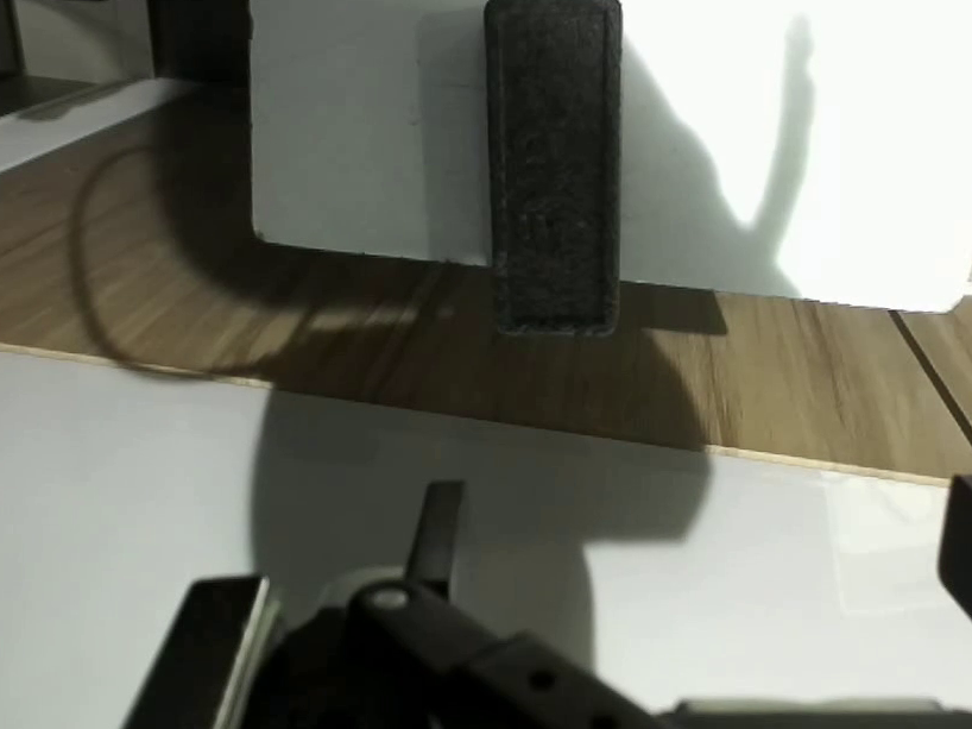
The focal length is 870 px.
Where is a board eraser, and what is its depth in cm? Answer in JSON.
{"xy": [551, 31], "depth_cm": 31.4}
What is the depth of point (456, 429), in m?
0.568
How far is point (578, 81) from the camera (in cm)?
31.8
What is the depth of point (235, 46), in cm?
131.3
